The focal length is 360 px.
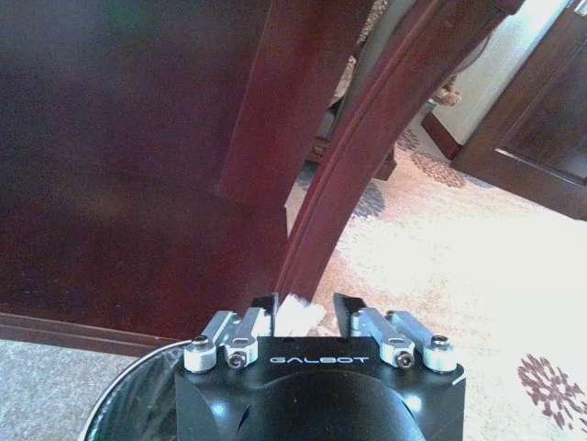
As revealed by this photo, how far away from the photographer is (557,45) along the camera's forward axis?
1.42 m

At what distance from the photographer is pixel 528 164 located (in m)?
1.70

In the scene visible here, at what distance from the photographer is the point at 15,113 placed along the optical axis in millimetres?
648

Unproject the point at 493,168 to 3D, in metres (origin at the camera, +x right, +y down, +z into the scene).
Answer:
(0.991, -0.263, 1.730)

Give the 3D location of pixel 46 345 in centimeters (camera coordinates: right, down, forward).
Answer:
(-35.9, 18.1, 52.5)

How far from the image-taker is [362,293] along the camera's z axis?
882 mm

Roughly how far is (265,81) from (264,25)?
0.305 ft

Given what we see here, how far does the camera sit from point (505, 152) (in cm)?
169.1

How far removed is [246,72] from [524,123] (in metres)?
1.53

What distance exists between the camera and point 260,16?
23.50 inches

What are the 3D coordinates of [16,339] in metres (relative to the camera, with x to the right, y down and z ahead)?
(-0.395, 0.169, 0.514)

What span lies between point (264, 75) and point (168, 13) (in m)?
0.18

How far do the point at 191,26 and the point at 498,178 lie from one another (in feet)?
5.43

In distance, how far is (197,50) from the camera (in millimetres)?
615

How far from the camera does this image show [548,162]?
1.69 m

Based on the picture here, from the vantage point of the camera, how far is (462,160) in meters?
1.75
